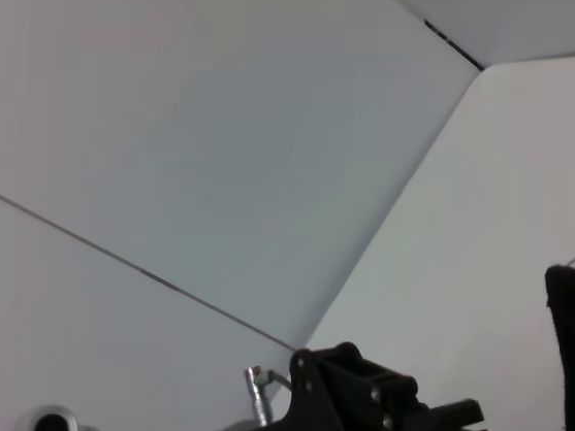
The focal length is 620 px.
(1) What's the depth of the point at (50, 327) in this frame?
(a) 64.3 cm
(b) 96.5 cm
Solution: a
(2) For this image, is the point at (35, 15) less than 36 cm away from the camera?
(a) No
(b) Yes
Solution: a
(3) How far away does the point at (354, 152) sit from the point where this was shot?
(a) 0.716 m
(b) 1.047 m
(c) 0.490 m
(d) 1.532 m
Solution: a
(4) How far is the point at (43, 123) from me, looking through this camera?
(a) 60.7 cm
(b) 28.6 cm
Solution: a
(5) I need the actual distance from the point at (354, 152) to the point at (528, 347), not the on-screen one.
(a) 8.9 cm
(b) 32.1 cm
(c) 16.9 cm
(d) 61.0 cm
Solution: b
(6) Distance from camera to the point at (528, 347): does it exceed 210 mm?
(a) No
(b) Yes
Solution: b
